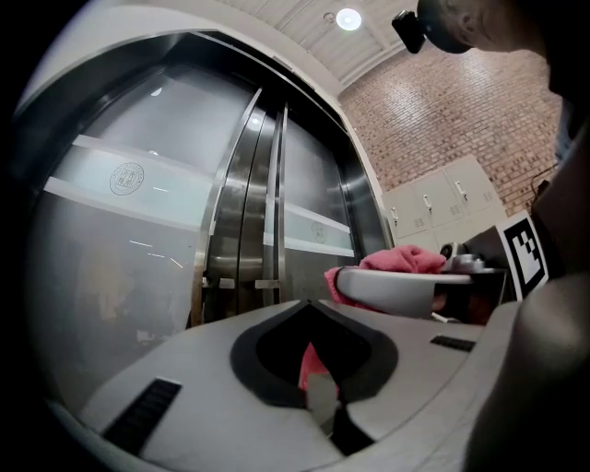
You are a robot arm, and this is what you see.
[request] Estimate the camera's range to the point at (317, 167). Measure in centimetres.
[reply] Somewhere near 103.2 centimetres.
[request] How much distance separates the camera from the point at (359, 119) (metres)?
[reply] About 1.955 metres.
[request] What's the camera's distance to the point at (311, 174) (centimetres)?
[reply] It's about 93.4 centimetres away.
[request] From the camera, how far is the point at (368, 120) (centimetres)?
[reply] Estimated at 181.2 centimetres.
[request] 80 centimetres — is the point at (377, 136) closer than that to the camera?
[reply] No.
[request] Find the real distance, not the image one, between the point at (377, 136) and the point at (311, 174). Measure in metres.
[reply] About 1.664 metres apart.
